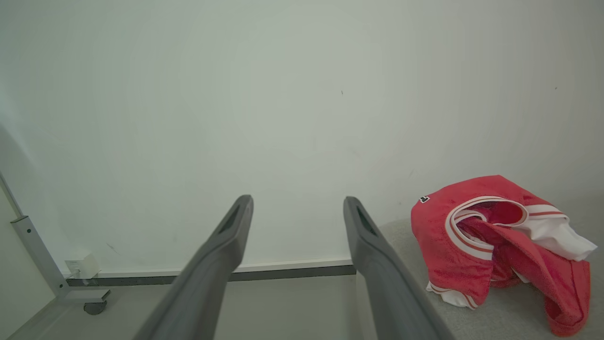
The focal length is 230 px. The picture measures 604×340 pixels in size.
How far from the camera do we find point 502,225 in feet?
0.808

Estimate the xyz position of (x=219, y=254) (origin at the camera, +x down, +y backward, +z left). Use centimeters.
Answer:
(2.2, -7.7, 2.7)

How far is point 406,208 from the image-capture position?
0.699 metres

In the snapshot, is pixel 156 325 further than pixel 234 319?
No

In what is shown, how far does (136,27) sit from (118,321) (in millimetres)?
895

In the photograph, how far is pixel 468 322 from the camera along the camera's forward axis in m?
0.245

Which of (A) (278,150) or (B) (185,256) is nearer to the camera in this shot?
(A) (278,150)

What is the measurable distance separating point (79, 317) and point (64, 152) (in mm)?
577

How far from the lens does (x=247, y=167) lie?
69.0cm

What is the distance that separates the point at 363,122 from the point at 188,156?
518mm

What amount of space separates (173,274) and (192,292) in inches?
37.39

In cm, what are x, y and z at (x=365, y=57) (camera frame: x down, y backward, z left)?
(-32.4, -56.0, -16.1)

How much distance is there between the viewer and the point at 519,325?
222mm

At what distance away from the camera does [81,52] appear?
23.79 inches

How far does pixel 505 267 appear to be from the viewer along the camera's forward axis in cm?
24.8

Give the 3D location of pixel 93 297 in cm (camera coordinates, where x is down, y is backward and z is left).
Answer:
(36.6, -75.2, 69.9)

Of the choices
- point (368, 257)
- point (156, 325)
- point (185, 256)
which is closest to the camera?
point (156, 325)

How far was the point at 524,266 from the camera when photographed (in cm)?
22.4

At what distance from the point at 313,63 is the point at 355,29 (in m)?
0.124

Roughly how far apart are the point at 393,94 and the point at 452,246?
18.13 inches

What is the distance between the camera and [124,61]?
0.607m

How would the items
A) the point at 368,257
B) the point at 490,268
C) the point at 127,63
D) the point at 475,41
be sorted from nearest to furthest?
the point at 368,257 < the point at 490,268 < the point at 475,41 < the point at 127,63

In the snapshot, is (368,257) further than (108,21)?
No
